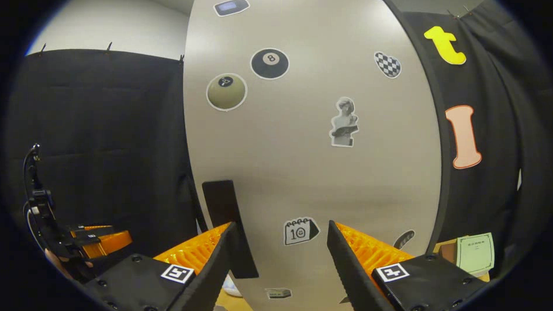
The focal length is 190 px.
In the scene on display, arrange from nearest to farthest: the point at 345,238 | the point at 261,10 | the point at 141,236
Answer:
the point at 345,238 → the point at 261,10 → the point at 141,236

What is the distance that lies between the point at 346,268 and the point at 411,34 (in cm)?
40.6

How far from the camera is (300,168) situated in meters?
0.20

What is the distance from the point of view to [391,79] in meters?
0.20

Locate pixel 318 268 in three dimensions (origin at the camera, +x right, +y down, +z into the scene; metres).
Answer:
(0.056, 0.174, 0.206)

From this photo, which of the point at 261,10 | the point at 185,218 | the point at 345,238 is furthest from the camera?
the point at 185,218

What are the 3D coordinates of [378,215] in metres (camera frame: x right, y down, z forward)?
(0.132, 0.091, 0.208)

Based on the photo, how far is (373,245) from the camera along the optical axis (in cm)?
10.2

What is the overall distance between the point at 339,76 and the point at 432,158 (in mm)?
200

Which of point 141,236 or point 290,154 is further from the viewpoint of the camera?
point 141,236

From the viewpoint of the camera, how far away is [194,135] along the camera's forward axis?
0.614 ft

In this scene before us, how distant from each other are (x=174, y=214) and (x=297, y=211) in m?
0.87

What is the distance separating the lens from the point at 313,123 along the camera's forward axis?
0.20m

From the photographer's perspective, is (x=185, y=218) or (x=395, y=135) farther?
(x=185, y=218)

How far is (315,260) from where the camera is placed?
205mm

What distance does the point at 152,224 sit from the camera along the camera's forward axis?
717 millimetres

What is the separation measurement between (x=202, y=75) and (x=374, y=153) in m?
0.23

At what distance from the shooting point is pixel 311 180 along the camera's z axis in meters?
0.20

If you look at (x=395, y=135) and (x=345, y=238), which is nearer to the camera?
(x=345, y=238)

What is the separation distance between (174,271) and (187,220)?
961 mm

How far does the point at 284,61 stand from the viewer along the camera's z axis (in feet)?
0.62

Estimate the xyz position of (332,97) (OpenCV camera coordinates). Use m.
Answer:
(0.063, -0.074, 0.197)

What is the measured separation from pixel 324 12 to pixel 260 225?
0.34 m
